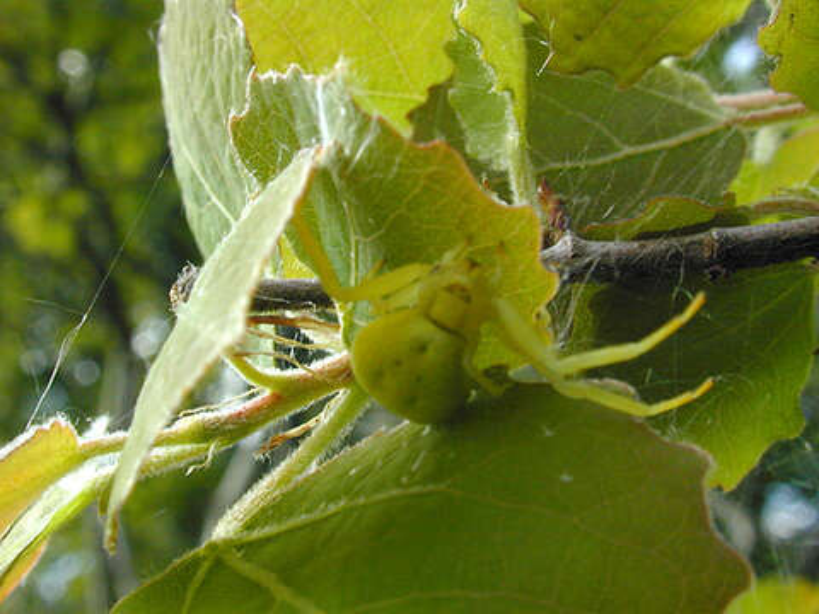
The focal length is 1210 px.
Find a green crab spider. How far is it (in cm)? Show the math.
Position in the image: (453, 331)
Edges: (326, 290), (705, 389)
Span in the image = sqrt((705 - 326)^2 + (389 - 290)^2) = 392 px
Actual span ≈ 2.4 cm
Depth = focal length * actual span / span in the image = 1210 * 2.4 / 392 = 7.4 cm
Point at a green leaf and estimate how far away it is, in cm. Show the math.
Position in the image: (209, 319)
Edges: (106, 527), (307, 152)
Span in the image = sqrt((307 - 106)^2 + (527 - 152)^2) = 425 px
Actual span ≈ 2.2 cm
Depth = focal length * actual span / span in the image = 1210 * 2.2 / 425 = 6.3 cm
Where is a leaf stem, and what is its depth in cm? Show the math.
Position in the image: (241, 413)
Edges: (84, 457), (350, 376)
Span in the image = sqrt((350 - 84)^2 + (457 - 376)^2) = 278 px
Actual span ≈ 1.9 cm
Depth = focal length * actual span / span in the image = 1210 * 1.9 / 278 = 8.3 cm
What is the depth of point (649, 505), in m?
0.073
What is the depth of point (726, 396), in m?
0.094
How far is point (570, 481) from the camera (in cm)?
7.2
